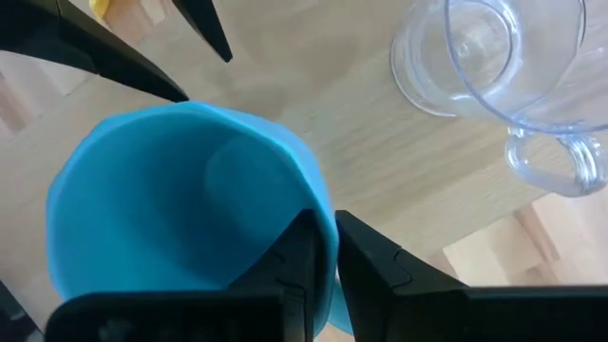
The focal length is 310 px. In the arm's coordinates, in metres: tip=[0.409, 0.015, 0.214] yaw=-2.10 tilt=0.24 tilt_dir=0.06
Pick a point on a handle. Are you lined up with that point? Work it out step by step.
Handle: at (583, 147)
Spot straight below the gripper: (338, 182)
Offset right in the image ≈ 0.077 m
Offset up in the image ≈ 0.028 m
Image right, in the arm's axes = (cos(yaw), sin(yaw)) = (cos(-2.10), sin(-2.10)) = (-0.505, -0.863)
Image up, in the arm's axes = (-sin(yaw), cos(yaw)) = (0.863, -0.505)
Move = offset right × image right + offset up × image up = 0.077 × (-0.505, -0.863) + 0.028 × (0.863, -0.505) = (-0.015, -0.081) m
Goal = tip + move = (0.409, 0.015) + (-0.015, -0.081) = (0.394, -0.066) m
Length of the move = √((-0.015)² + (-0.081)²) = 0.082 m
Lined up (within 0.02 m)? 0.082 ≥ 0.02, so no
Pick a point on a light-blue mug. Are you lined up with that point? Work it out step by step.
Light-blue mug: at (188, 180)
Spot straight below the gripper: (338, 182)
Offset right in the image ≈ -0.071 m
Offset up in the image ≈ 0.007 m
Image right, in the arm's axes = (cos(yaw), sin(yaw)) = (cos(-2.10), sin(-2.10)) = (-0.505, -0.863)
Image up, in the arm's axes = (-sin(yaw), cos(yaw)) = (0.863, -0.505)
Move = offset right × image right + offset up × image up = -0.071 × (-0.505, -0.863) + 0.007 × (0.863, -0.505) = (0.042, 0.058) m
Goal = tip + move = (0.409, 0.015) + (0.042, 0.058) = (0.451, 0.073) m
Length of the move = √(0.042² + 0.058²) = 0.072 m
Lined up (within 0.02 m)? 0.072 ≥ 0.02, so no
